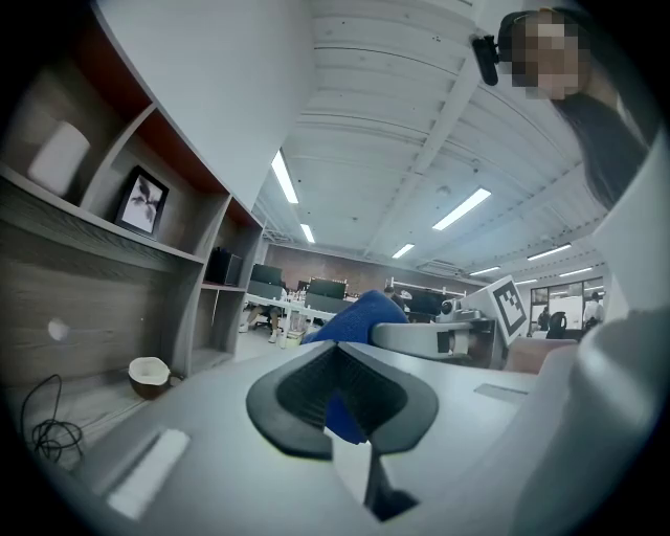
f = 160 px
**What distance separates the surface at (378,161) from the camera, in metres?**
1.943 m

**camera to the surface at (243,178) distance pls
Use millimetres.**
630 mm

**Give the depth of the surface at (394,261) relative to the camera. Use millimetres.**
4866 mm

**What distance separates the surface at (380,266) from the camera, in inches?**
190.1 in

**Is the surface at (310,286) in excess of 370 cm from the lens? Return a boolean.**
false

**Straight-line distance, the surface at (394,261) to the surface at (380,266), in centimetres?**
49.9 cm

